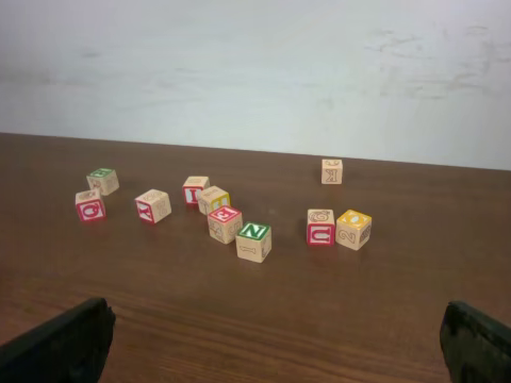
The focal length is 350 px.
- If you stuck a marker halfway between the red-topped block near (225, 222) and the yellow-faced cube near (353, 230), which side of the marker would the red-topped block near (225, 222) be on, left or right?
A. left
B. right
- A. left
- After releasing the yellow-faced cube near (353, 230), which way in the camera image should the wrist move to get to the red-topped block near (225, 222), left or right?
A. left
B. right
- A. left
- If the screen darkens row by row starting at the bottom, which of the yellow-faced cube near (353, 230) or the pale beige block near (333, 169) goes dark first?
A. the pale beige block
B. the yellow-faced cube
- B. the yellow-faced cube
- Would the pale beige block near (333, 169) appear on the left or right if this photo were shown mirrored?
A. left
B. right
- A. left
